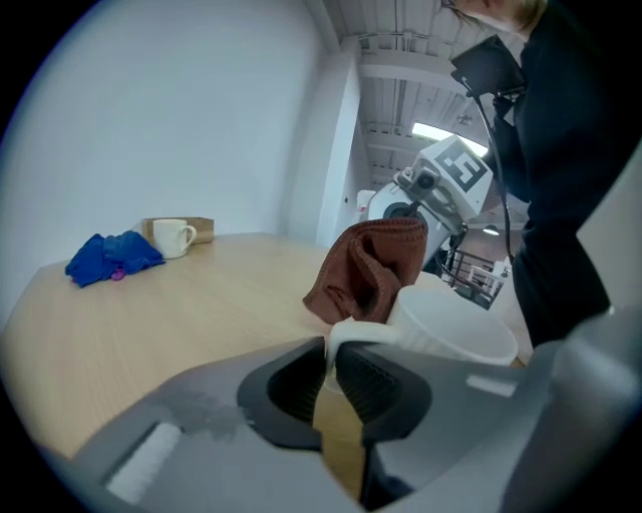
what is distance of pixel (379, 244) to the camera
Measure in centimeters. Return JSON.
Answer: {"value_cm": 9.7}
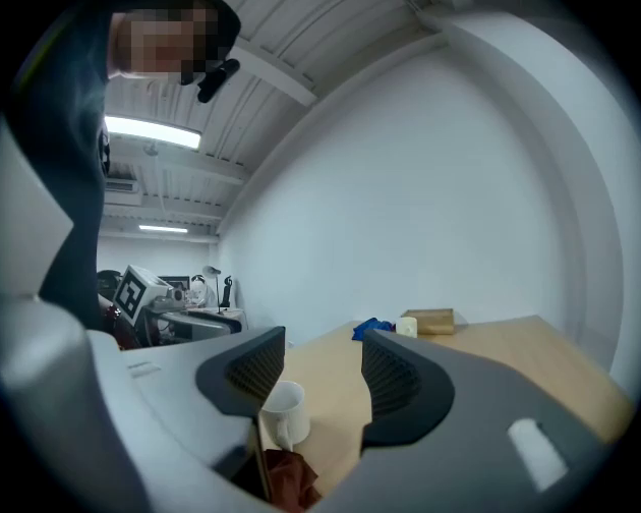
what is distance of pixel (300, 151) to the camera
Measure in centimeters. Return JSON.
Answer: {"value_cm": 138.2}
